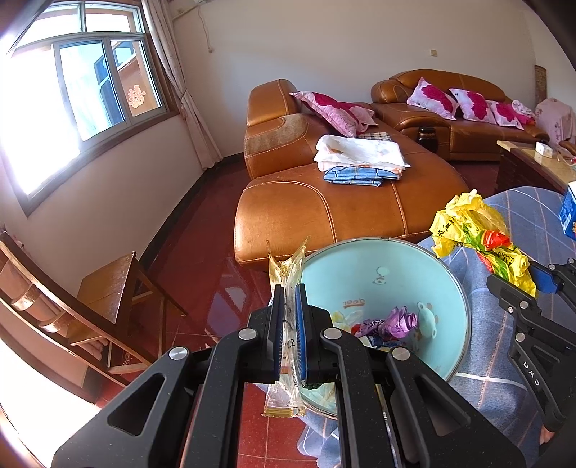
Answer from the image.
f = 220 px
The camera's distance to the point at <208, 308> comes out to 102 centimetres.
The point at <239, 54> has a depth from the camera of 175 centimetres.
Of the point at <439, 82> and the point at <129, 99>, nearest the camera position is the point at <129, 99>.
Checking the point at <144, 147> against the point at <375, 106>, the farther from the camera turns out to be the point at <375, 106>.
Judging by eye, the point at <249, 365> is 7 centimetres from the camera.
